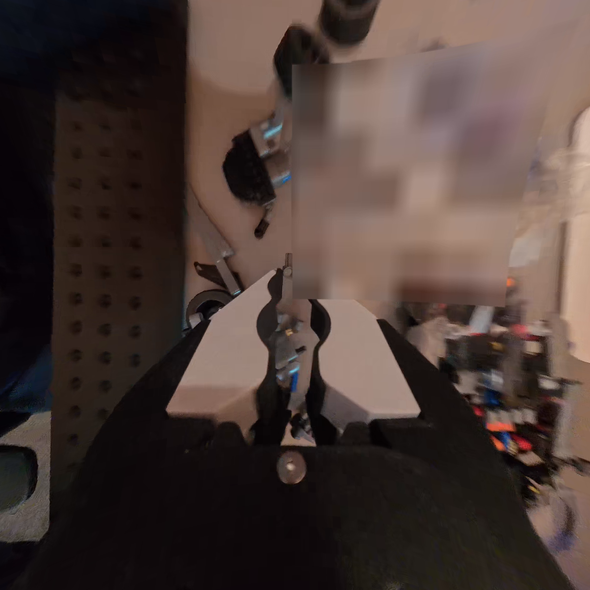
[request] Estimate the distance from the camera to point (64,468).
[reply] 19.1 cm
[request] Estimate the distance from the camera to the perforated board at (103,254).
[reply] 18.6 cm
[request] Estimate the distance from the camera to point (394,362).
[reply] 7.7 cm
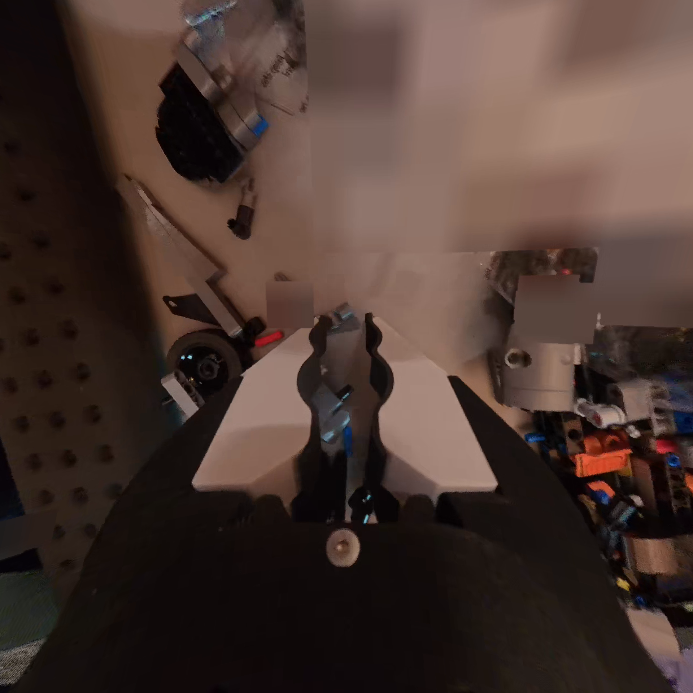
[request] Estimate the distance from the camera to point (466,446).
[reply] 7.2 cm
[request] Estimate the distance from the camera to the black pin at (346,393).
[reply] 15.5 cm
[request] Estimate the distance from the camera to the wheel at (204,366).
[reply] 15.8 cm
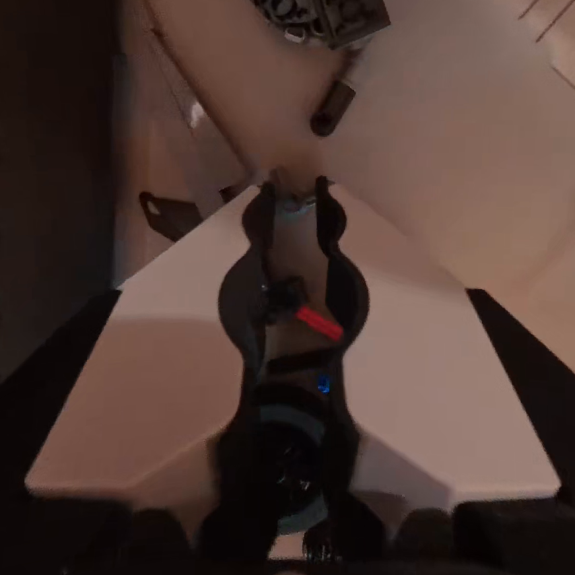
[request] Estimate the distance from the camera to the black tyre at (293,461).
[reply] 16.7 cm
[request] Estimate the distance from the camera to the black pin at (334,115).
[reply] 14.3 cm
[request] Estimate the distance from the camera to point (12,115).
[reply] 13.7 cm
